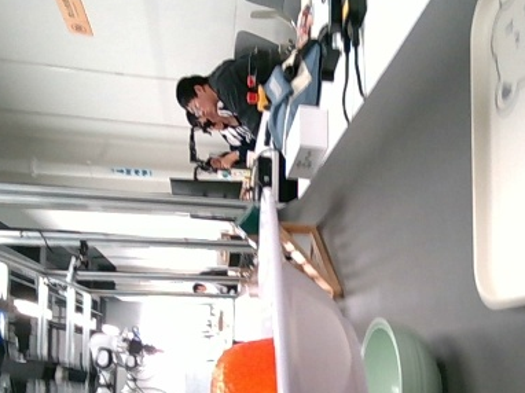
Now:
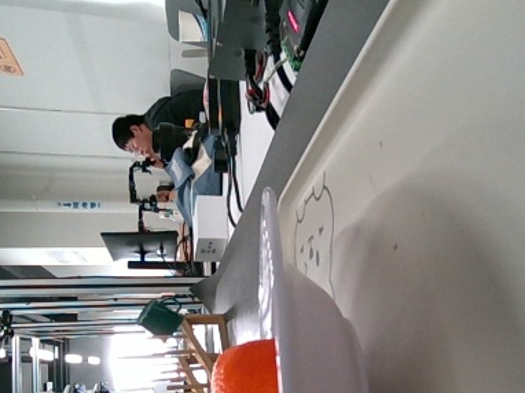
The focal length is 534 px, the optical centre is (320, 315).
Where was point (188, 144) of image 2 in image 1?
[289, 62]
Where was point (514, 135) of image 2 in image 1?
out of view
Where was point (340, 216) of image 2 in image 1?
out of view
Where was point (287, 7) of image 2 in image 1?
out of view
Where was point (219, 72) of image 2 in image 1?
out of view
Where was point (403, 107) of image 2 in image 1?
out of view
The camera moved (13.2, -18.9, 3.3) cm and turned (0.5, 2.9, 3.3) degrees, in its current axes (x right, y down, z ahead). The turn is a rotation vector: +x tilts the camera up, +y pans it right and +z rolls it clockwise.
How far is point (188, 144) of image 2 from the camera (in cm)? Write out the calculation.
Same point in image 1: (289, 62)
Lens distortion: small
Without the rotation = (289, 62) rotated by (-0.5, -2.9, -3.3) degrees = (248, 69)
Shift in y = 69 - 144 = -75 px
Pixels from centre = 69 - 315 = -246 px
Depth = (focal length · move down - pixels from centre · move ahead) / shift = (534 · (-18.9) - (-246) · 3.3) / (-75) = (-10092.6 - (-811.8)) / (-75) = -9280.8 / (-75) = 123.7 cm
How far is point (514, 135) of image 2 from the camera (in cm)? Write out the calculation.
Same point in image 1: out of view, so can't triangulate
Estimated depth ≈ 14.2 cm
